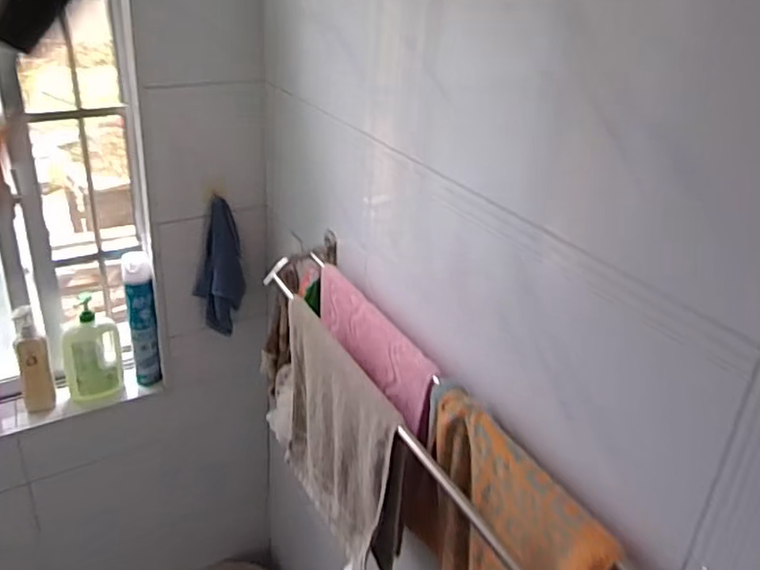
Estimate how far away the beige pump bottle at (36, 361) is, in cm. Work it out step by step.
Endpoints: (24, 305), (42, 415)
Actual size ≈ 25.6 cm
Apparent size = √((42 − 24)² + (415 − 305)²) = 111 px
Focal length ≈ 600 px
Depth = focal length × actual size ÷ apparent size = 600 × 25.6 ÷ 111 = 138.4 cm
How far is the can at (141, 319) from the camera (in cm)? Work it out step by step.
Endpoints: (134, 251), (151, 388)
Actual size ≈ 33.5 cm
Apparent size = √((151 − 134)² + (388 − 251)²) = 138 px
Depth = focal length × actual size ÷ apparent size = 600 × 33.5 ÷ 138 = 145.7 cm
